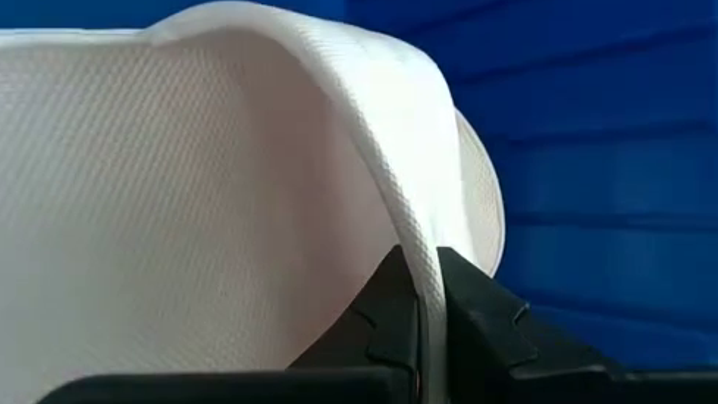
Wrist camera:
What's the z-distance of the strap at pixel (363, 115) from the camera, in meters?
0.088 m
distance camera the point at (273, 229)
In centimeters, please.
13.9 cm
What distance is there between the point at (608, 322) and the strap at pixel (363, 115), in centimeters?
13.3 cm
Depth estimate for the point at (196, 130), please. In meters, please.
0.132 m
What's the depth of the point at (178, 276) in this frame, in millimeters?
139 mm
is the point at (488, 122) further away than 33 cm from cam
no
